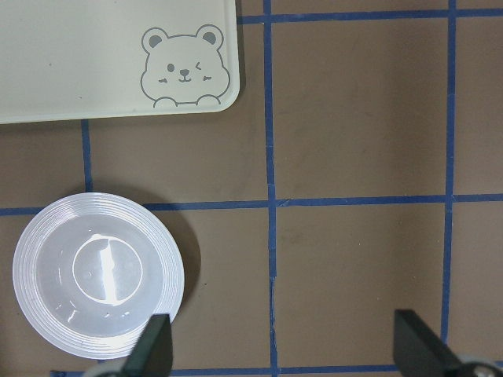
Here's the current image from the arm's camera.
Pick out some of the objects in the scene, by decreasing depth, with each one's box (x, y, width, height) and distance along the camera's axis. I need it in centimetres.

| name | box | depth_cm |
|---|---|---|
| clear plastic plate | [13, 193, 171, 166] | 50.0 |
| white bear tray | [0, 0, 240, 123] | 47.4 |

